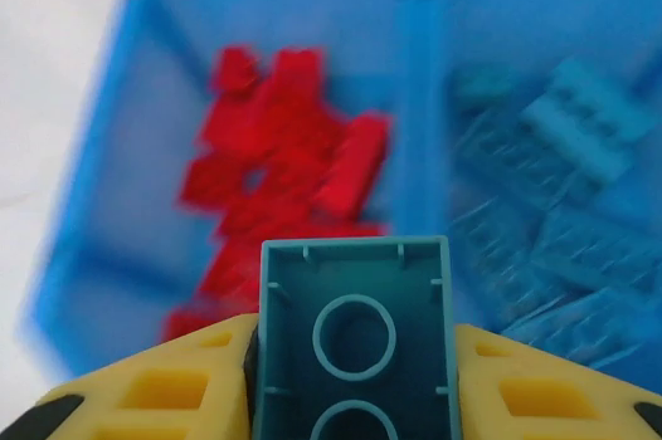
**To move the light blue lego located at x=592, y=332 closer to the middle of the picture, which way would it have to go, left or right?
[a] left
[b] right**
[a]

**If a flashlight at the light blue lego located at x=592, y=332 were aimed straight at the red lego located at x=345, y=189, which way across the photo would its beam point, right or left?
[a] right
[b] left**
[b]

